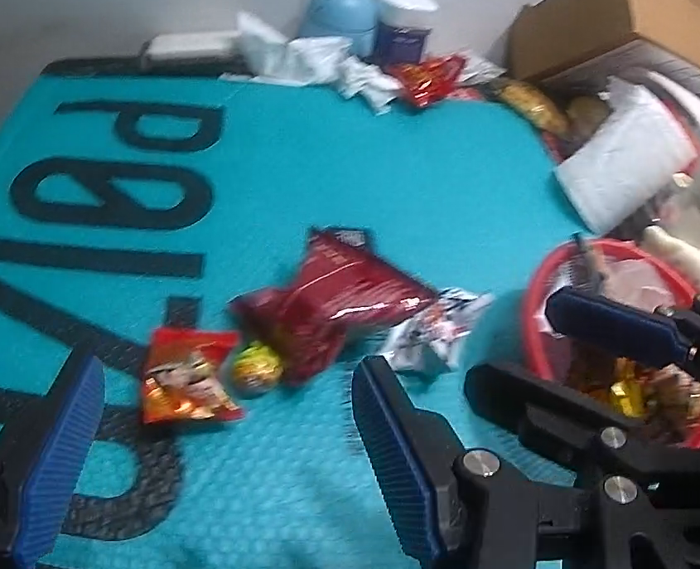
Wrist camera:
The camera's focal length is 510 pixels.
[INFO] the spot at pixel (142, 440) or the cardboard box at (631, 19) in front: The spot at pixel (142, 440)
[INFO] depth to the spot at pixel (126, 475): 24 cm
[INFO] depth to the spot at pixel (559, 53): 54 cm
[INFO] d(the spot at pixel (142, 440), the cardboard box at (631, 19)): 57 cm
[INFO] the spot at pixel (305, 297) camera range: 28 cm
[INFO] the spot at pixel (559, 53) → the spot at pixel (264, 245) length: 44 cm
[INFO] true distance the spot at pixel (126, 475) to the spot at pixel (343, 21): 49 cm
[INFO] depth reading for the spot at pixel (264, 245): 37 cm
